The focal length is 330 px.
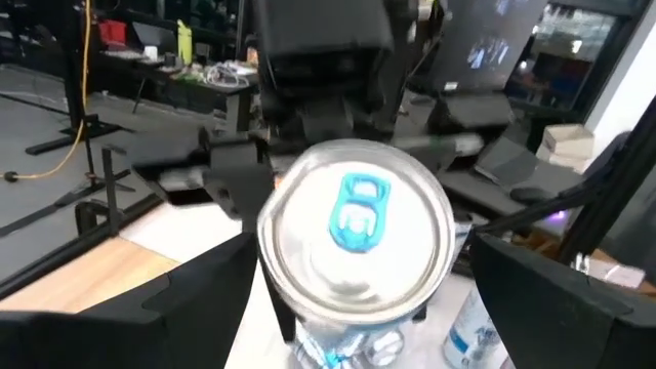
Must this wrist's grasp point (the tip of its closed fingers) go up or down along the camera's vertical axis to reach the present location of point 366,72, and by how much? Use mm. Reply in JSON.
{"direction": "up", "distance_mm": 66}

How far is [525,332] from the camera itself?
81 mm

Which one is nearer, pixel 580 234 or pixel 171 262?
pixel 171 262

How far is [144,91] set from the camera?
3.56m

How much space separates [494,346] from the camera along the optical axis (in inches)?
15.67

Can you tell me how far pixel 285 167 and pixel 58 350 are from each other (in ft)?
0.42

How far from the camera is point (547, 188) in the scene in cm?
92.3

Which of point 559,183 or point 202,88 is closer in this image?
point 559,183

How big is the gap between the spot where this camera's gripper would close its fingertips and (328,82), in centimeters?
7.0

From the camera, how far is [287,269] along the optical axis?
92 millimetres

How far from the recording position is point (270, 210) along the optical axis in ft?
0.32

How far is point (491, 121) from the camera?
0.16 meters

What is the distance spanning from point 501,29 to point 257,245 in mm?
1016

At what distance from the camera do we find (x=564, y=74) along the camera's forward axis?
116.16 inches

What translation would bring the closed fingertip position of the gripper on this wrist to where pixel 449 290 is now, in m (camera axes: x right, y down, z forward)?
(0.193, 0.156, 0.456)

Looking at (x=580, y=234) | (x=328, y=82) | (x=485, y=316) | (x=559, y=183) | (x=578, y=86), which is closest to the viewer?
(x=328, y=82)

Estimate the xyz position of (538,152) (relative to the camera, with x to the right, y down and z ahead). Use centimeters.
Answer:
(193.7, -33.7, 307.3)

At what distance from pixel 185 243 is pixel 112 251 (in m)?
0.12

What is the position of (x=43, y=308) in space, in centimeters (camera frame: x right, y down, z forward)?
(-30.3, 12.6, 34.6)

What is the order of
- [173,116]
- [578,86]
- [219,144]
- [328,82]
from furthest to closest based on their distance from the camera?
1. [173,116]
2. [578,86]
3. [219,144]
4. [328,82]

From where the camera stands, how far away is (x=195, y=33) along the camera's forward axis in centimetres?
227.2

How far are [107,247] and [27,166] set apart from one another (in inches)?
96.64

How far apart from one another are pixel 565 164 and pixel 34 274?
137.34 inches

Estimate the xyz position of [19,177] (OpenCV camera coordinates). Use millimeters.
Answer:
(-1948, -66, 2056)

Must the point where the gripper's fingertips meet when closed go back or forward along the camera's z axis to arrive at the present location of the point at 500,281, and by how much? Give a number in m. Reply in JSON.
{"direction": "back", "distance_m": 0.020}

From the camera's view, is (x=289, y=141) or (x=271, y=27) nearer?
(x=271, y=27)

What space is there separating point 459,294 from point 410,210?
53.4 centimetres
